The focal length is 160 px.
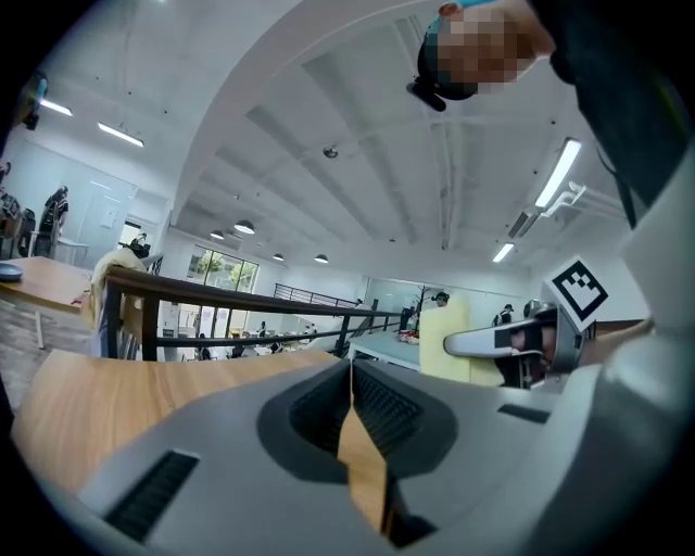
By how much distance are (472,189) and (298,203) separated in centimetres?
392.6

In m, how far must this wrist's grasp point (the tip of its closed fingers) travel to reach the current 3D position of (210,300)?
0.652

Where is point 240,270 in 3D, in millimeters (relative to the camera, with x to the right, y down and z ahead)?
(-4073, -316, 5605)

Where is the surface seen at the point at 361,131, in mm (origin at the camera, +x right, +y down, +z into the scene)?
(200, -2143, 1899)

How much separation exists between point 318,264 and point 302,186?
10.612 feet

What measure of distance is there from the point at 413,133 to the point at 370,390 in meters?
2.749

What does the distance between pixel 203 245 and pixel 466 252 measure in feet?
28.775

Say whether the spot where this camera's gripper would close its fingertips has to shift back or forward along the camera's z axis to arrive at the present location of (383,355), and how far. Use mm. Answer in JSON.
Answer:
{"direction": "forward", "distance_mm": 1073}

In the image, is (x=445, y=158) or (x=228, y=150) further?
(x=228, y=150)

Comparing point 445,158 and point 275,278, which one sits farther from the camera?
point 275,278

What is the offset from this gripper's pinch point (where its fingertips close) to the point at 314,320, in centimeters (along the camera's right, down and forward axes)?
(-132.5, 162.1, 625.7)

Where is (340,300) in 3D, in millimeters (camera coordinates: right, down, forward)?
(-246, 757, 5805)

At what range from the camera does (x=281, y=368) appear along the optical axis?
58.5 centimetres

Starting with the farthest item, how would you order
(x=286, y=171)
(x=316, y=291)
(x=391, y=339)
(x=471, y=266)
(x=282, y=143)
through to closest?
(x=316, y=291)
(x=471, y=266)
(x=286, y=171)
(x=282, y=143)
(x=391, y=339)

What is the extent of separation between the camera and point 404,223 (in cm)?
400.2

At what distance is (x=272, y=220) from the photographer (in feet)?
15.786

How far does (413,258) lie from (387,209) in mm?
1988

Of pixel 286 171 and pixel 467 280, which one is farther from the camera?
pixel 467 280

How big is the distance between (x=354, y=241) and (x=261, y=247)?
3622 mm

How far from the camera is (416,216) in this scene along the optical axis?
369.6 centimetres

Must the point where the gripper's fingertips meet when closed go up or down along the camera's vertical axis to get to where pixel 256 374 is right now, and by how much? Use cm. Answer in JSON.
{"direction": "down", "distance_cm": 28.2}

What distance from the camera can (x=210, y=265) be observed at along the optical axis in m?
4.895

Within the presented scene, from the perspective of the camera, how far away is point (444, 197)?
8.099 ft

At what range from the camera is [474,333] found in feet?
0.477

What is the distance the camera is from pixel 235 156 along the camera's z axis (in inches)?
98.58

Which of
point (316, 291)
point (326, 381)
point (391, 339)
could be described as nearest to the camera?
point (326, 381)

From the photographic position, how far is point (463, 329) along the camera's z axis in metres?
0.168
